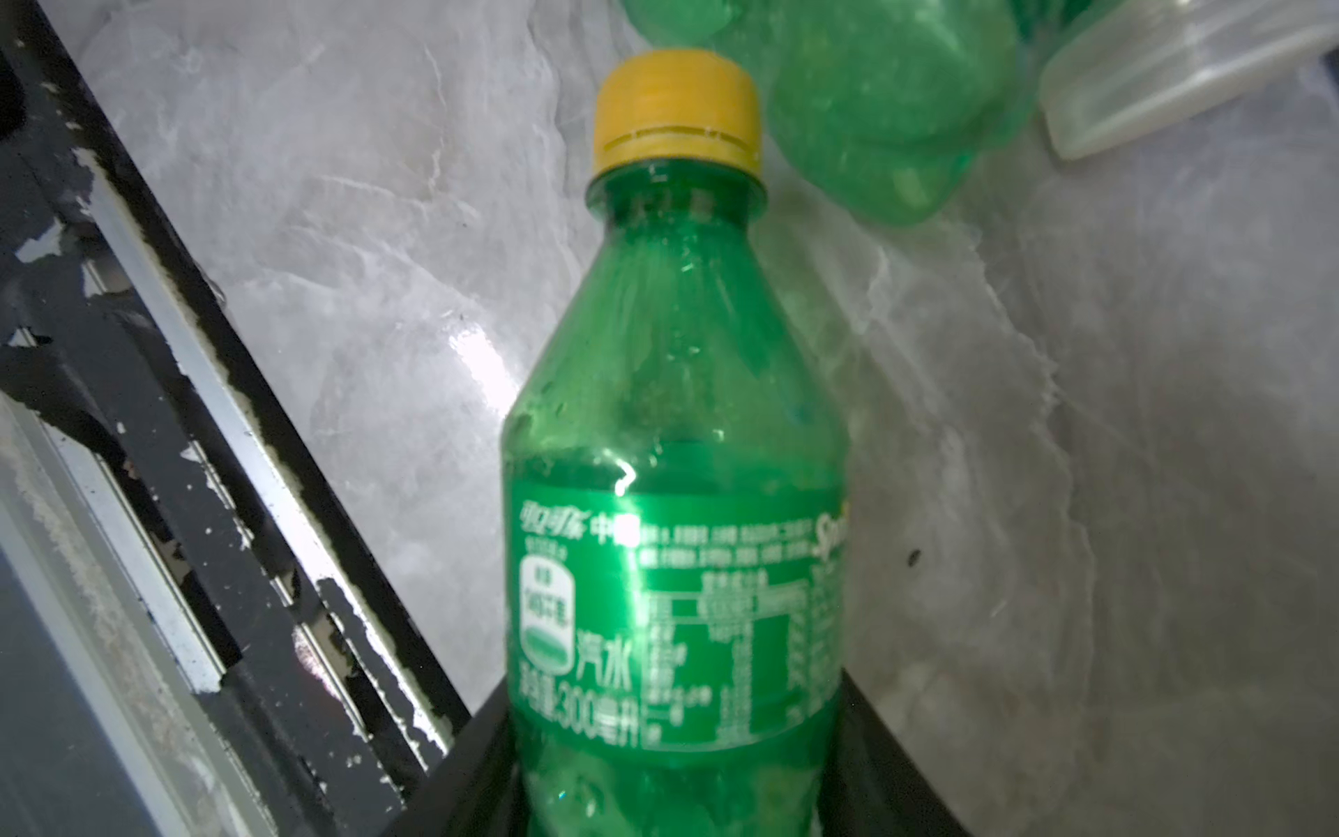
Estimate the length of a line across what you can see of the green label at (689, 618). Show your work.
Physical size ≈ 4.8 cm
Endpoints: (508, 614), (839, 623)
Apparent size = √((839 - 508)² + (623 - 614)²) = 331 px
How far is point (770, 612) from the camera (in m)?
0.061
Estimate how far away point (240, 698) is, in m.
0.139
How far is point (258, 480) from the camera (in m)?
0.137
